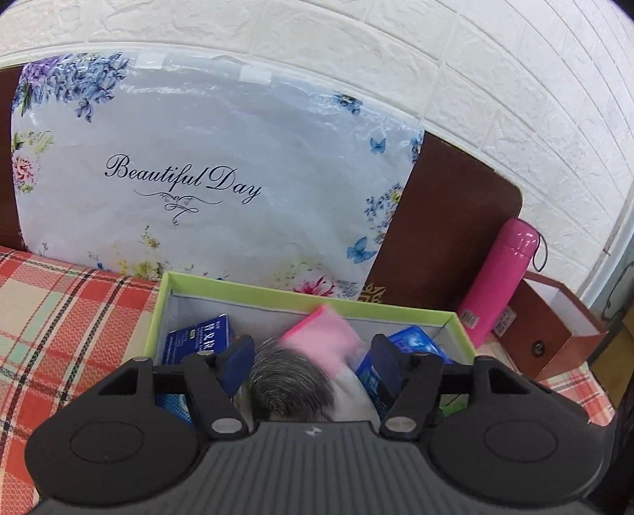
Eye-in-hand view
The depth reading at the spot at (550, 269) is 490 mm.
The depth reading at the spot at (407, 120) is 288 mm.
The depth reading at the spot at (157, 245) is 304 mm.
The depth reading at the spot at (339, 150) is 280 mm.
